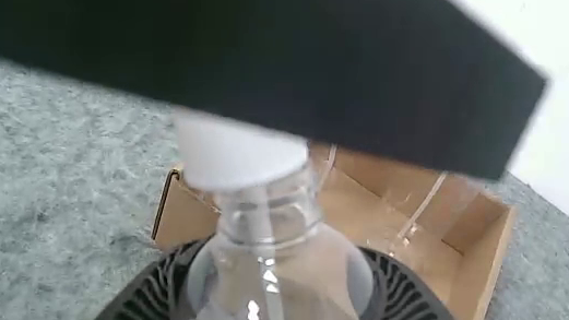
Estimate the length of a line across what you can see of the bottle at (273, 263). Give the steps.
Actual size ~ 3.8 cm
Opposite edges: (193, 263), (367, 264)
Apparent size = sqrt((367 - 193)**2 + (264 - 263)**2) = 174 px
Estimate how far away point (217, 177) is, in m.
0.09
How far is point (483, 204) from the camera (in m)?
0.28
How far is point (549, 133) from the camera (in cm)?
39.8
